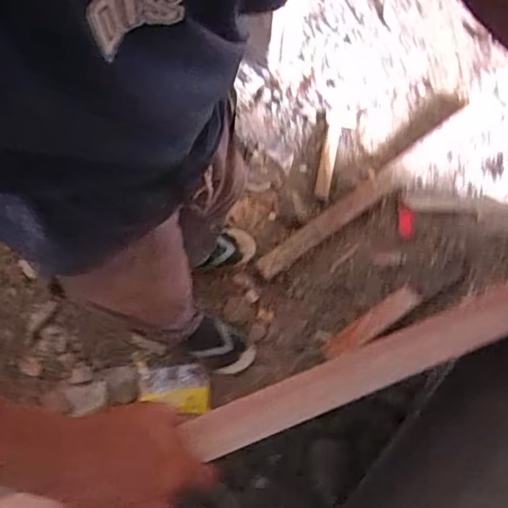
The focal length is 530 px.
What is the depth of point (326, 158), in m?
1.433
